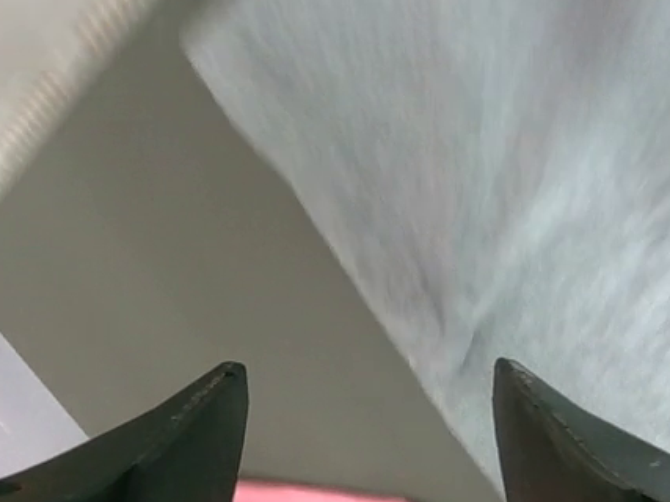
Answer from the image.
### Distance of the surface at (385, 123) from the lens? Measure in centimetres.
22.3

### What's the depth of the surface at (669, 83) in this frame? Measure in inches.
7.0

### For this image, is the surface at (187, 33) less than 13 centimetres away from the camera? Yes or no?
no

